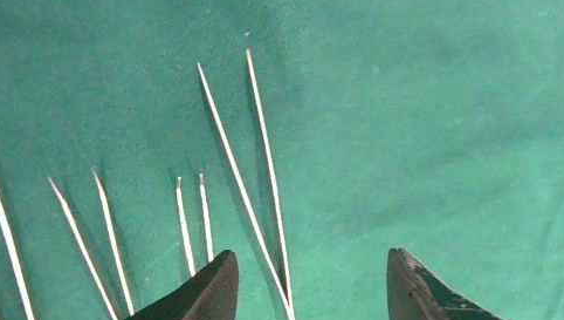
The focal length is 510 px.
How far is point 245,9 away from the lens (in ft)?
0.57

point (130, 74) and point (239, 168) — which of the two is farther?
point (239, 168)

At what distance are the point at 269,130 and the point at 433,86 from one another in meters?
0.07

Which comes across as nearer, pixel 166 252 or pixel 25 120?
pixel 25 120

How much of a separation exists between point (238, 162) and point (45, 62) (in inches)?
2.85

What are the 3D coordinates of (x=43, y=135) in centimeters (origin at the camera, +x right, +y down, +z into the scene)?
(-7.7, -0.8, 16.9)

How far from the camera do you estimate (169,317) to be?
93 millimetres

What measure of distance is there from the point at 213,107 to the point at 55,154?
55 millimetres

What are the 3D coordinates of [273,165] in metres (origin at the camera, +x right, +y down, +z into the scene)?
(-0.003, 0.003, 0.201)

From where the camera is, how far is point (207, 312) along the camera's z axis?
103 millimetres

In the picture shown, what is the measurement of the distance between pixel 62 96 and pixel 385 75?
0.383 feet

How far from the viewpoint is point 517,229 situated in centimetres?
26.4

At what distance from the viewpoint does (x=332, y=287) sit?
23.8 cm

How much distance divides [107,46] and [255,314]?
131 millimetres

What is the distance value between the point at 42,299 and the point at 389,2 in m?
0.17

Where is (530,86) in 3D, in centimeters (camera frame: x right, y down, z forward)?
(11.4, -3.4, 22.7)

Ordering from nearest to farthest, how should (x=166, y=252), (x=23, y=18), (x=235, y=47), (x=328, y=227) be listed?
1. (x=23, y=18)
2. (x=235, y=47)
3. (x=166, y=252)
4. (x=328, y=227)

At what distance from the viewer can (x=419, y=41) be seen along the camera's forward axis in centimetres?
20.0

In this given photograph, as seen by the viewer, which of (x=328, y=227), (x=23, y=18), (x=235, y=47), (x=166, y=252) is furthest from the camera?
(x=328, y=227)

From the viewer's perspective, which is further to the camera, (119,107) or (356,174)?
(356,174)

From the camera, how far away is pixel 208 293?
0.10 meters

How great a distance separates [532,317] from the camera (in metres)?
0.30

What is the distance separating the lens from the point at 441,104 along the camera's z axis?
215mm
